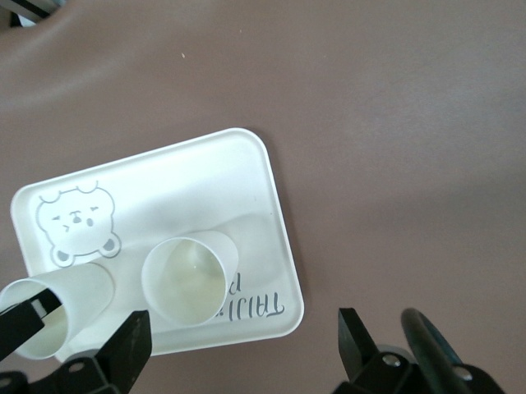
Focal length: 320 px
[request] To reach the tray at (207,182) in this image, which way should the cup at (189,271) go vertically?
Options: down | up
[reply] up
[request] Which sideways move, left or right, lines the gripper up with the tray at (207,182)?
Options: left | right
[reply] left
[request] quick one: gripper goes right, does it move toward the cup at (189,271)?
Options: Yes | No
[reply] No
